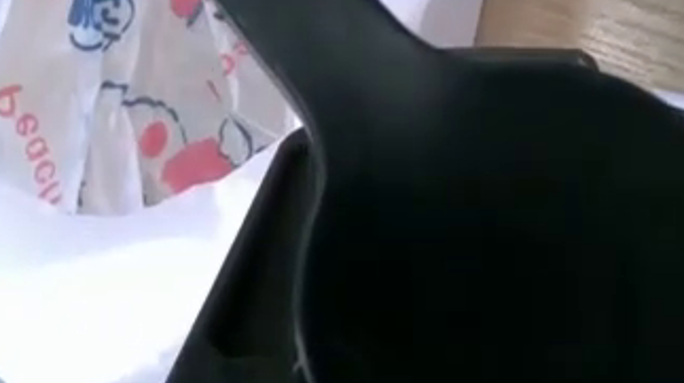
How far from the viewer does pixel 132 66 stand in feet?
1.121

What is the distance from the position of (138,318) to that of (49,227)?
0.206ft

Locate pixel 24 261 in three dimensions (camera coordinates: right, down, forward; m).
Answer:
(-0.112, 0.025, 0.251)

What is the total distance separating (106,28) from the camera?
1.106ft

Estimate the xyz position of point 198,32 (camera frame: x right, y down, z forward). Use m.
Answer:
(-0.070, -0.078, 0.342)

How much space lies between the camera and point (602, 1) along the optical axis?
0.237 m

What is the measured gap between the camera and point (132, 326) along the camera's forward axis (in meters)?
0.238

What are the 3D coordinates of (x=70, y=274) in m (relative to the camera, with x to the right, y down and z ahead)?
(-0.087, 0.027, 0.229)

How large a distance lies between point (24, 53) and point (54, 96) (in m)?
0.023

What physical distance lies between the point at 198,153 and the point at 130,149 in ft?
0.123

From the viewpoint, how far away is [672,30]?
221mm

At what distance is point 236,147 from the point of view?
31.8 centimetres

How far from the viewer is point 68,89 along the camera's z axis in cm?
33.9

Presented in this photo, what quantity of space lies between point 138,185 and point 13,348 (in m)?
0.102

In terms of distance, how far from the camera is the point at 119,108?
342 mm

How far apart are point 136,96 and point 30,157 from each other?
2.26 inches

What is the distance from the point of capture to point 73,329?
9.49 inches
